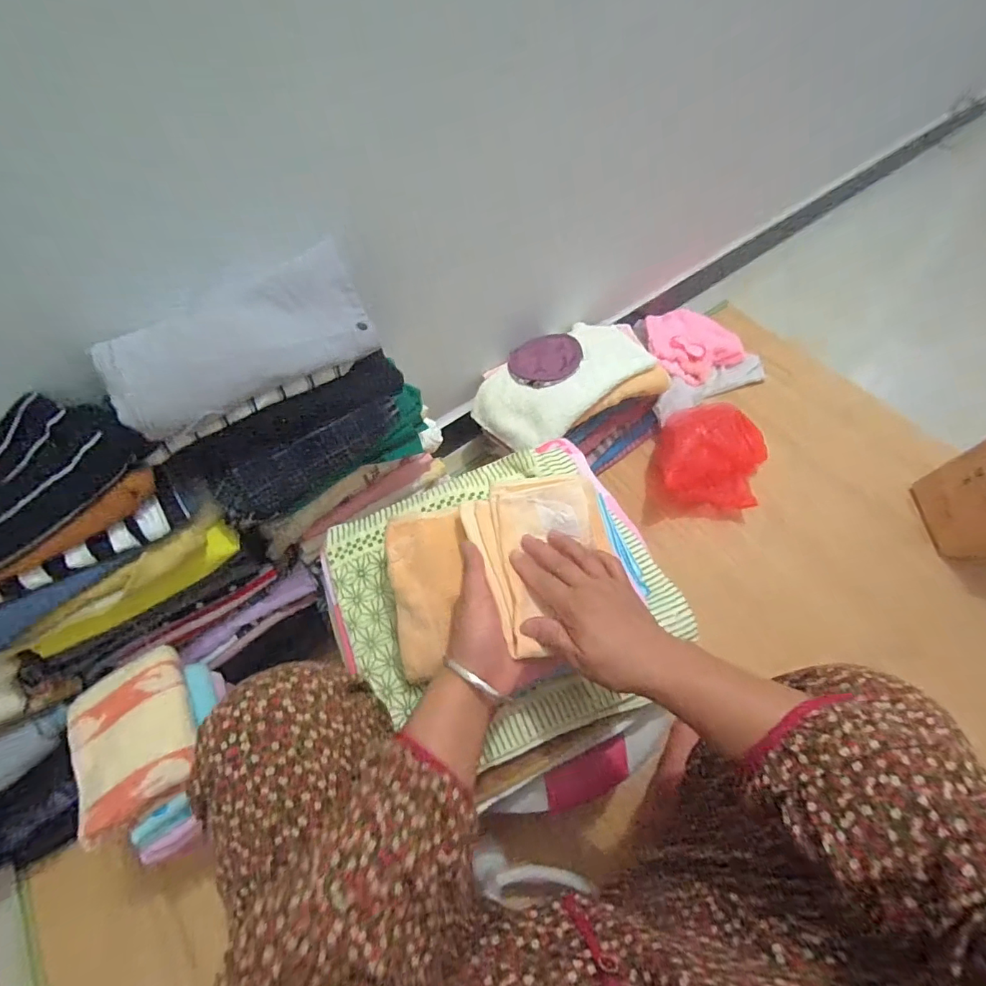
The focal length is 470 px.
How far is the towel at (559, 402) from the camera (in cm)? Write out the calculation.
Opposite edges: (487, 433), (627, 327)
Real size: about 32.6 cm
Size in the image = sqrt((627 - 487)^2 + (433 - 327)^2) = 176 px
Depth = focal length * real size / size in the image = 470 * 32.6 / 176 = 87.1 cm
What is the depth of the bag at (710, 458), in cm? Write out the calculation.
Opposite edges: (651, 458), (767, 458)
Real size: about 22.3 cm
Size in the image = 767 - 651 = 116 px
Depth = focal length * real size / size in the image = 470 * 22.3 / 116 = 90.4 cm
